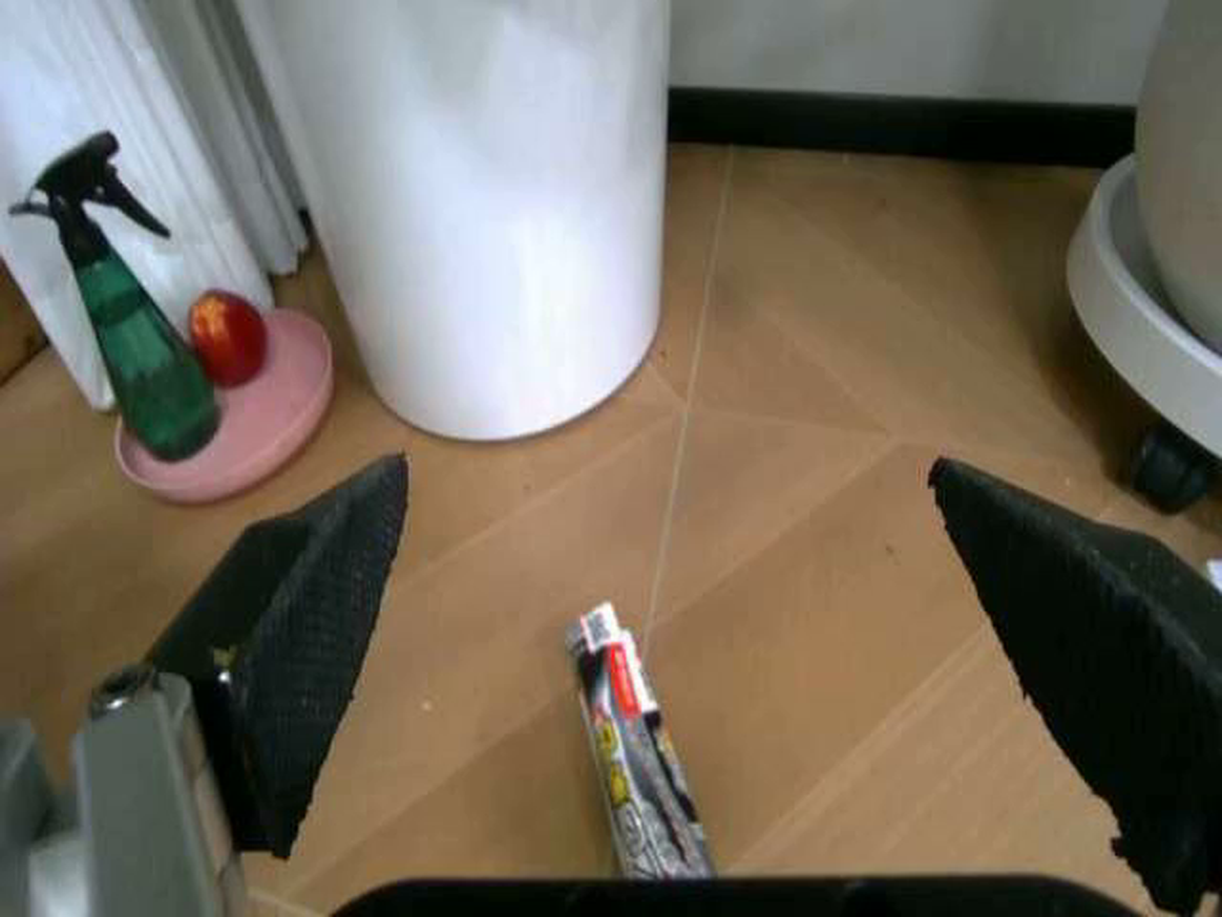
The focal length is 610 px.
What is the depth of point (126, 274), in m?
0.548
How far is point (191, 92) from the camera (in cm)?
61.6
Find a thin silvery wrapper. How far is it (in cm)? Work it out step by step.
Position in the image: (655, 826)
Endpoints: (594, 756), (669, 737)
Size in pixels = √((669 - 594)² + (756 - 737)²) = 77 px
True size ≈ 5.1 cm
Distance = focal length · true size / size in pixels = 610 · 5.1 / 77 = 40.4 cm
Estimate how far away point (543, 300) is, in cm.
52.5
